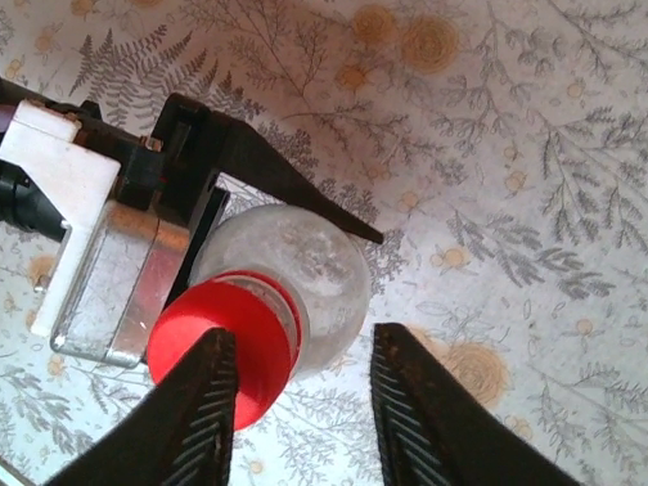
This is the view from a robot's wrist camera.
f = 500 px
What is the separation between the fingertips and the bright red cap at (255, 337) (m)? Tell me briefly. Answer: Measured from the fingertips, the bright red cap at (255, 337) is 0.01 m away.
